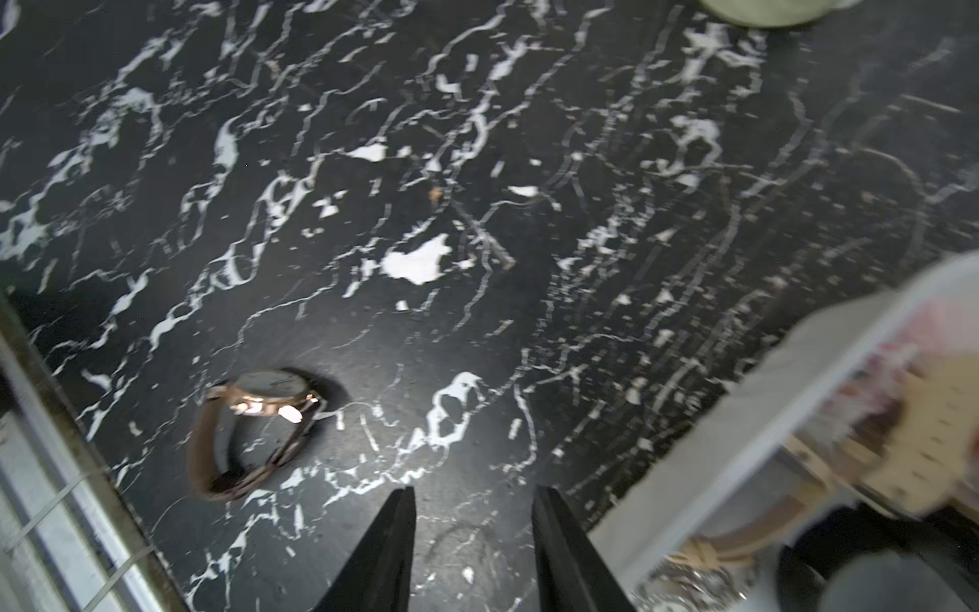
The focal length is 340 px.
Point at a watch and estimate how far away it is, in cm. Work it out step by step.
Position in the image: (263, 391)
Edges: (210, 388), (277, 468)
Size in the image = sqrt((277 - 210)**2 + (468 - 388)**2) = 104 px
True size ~ 5.4 cm
Distance = focal length * true size / size in the image = 340 * 5.4 / 104 = 17.7 cm
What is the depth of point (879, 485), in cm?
15.2
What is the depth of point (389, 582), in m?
0.080
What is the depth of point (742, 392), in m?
0.175
